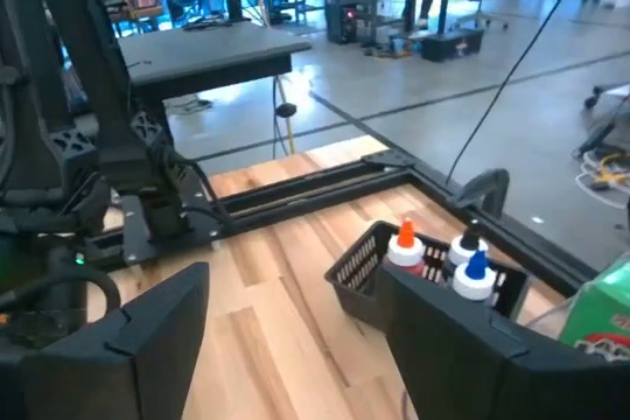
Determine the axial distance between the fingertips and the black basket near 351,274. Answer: Approximately 0.254 metres.
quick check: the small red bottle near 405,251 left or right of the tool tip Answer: For the small red bottle near 405,251, it's right.
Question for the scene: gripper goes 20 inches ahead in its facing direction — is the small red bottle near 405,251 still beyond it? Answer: no
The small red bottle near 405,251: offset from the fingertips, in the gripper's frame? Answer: Go 0.107 metres right, 0.087 metres down and 0.190 metres forward.
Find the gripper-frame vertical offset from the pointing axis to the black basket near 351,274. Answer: The gripper's vertical error to the black basket near 351,274, expressed in its own frame, is 0.146 metres down.
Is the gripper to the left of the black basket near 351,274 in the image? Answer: yes
